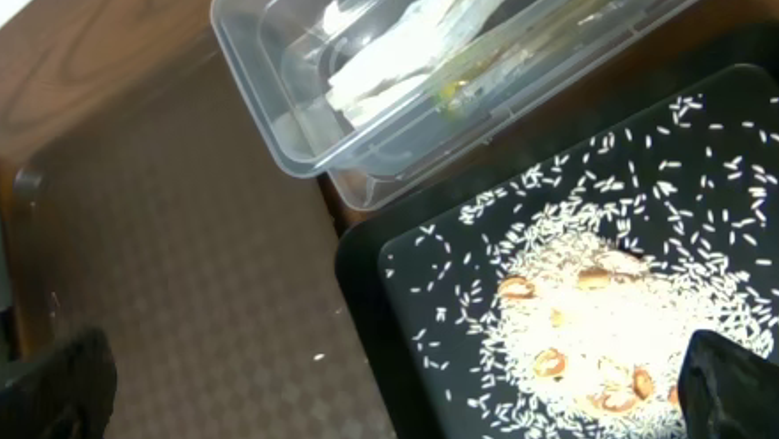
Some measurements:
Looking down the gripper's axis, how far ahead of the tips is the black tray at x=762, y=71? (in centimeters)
22.1 cm
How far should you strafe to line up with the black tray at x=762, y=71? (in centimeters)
right: 19.3 cm
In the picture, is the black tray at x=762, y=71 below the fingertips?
no
